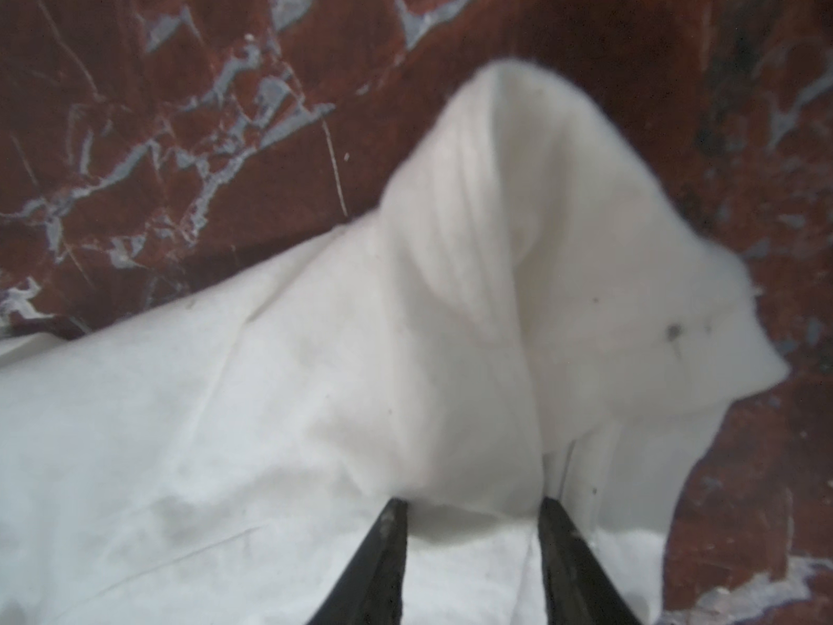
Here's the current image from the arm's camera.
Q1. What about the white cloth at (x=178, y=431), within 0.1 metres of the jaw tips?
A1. Yes

